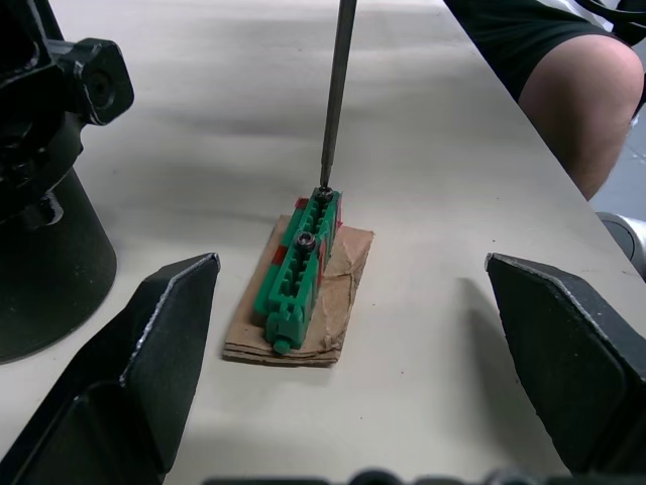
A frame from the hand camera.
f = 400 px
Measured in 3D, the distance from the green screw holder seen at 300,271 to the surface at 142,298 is 3.8 centimeters.
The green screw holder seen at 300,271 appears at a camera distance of 9.7 centimeters.
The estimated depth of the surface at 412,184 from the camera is 14.6 centimeters.
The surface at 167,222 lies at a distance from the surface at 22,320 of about 5.2 centimeters.
